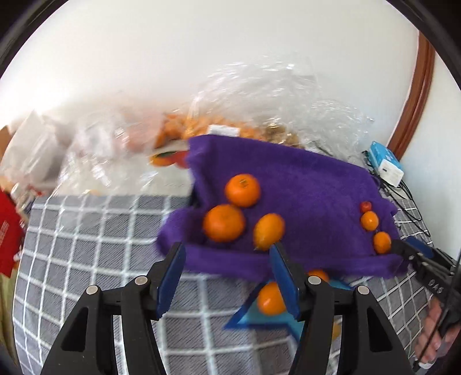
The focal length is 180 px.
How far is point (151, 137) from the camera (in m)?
0.241
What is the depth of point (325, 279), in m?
0.143
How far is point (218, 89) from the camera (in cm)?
29.6
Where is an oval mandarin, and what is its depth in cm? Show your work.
Location: (268, 231)
Edge pixels: (253, 242), (283, 219)
Span in the image = √((283 - 253)² + (242 - 219)²) = 38 px
Physical span ≈ 4.1 cm
Depth = focal length · physical span / span in the image = 180 · 4.1 / 38 = 19.4 cm
